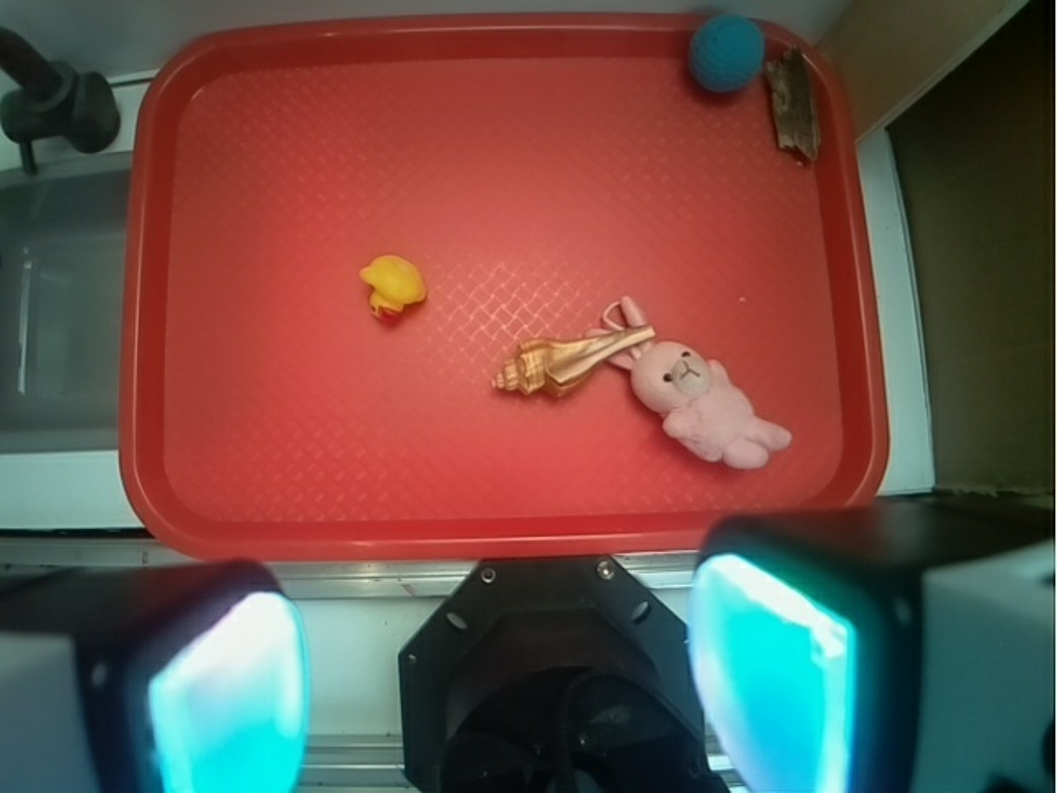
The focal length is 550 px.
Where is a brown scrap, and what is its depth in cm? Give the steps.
Position in the image: (791, 104)
Edges: (784, 54), (801, 155)
Size in the image = √((801 − 784)² + (155 − 54)²) = 102 px
Actual size ≈ 5.6 cm
Depth = focal length × actual size ÷ size in the image = 550 × 5.6 ÷ 102 = 30.2 cm
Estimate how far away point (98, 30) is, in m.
0.278
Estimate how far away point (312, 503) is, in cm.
28.9
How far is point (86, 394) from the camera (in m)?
0.304
